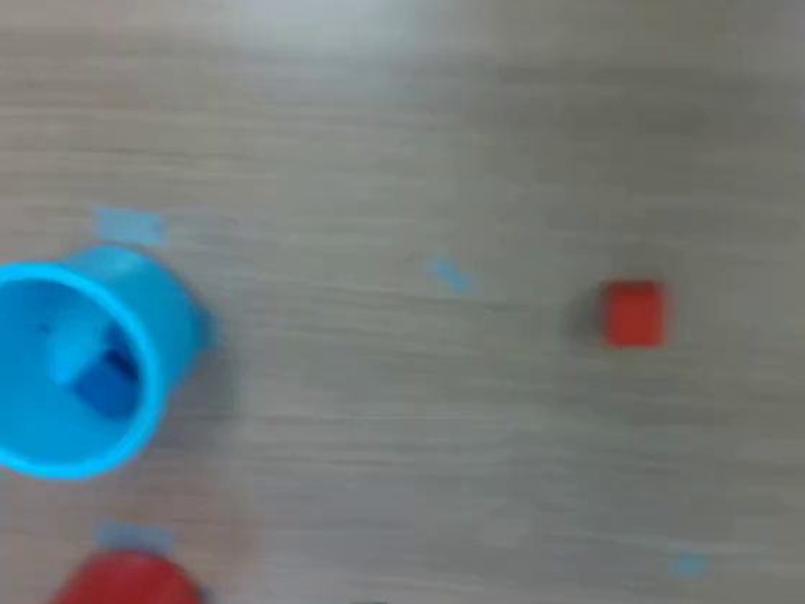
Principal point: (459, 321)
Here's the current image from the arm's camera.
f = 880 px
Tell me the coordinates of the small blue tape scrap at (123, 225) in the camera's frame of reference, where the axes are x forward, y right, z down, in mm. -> (435, -165, -47)
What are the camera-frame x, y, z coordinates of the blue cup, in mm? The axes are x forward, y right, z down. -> (449, -181, 3)
